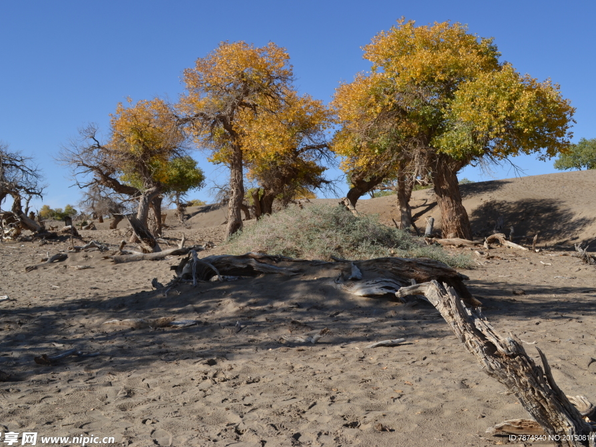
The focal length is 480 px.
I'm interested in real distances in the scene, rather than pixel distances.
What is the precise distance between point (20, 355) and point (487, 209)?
21.5 meters

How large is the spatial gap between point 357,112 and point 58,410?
14415 millimetres

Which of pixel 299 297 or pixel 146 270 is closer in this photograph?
pixel 299 297

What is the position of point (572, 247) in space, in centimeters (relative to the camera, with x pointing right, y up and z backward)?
(993, -87, -1705)

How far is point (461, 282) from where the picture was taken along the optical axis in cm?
732

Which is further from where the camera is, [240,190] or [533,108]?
[240,190]

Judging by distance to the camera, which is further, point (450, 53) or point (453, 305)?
point (450, 53)

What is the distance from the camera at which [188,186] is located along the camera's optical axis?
31.0m

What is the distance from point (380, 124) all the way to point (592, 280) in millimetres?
8737

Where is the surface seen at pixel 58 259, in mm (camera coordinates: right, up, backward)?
(-6121, -919, -12507)

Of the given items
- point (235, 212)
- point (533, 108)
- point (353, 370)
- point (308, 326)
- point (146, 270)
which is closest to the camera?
point (353, 370)

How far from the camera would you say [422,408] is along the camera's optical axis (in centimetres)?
362

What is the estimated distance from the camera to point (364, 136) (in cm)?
1637

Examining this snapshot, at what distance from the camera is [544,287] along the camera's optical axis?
8626mm

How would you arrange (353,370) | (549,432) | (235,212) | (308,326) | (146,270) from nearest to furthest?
(549,432) < (353,370) < (308,326) < (146,270) < (235,212)

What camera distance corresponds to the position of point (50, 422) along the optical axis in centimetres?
362

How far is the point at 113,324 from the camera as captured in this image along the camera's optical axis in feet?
20.8

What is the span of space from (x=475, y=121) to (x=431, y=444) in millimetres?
12527

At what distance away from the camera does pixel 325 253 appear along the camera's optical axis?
1073 cm

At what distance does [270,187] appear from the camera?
1924 cm

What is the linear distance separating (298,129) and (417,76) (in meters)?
4.59

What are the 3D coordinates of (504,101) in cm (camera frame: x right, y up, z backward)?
(590, 348, -1352)

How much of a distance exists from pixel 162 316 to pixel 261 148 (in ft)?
35.7
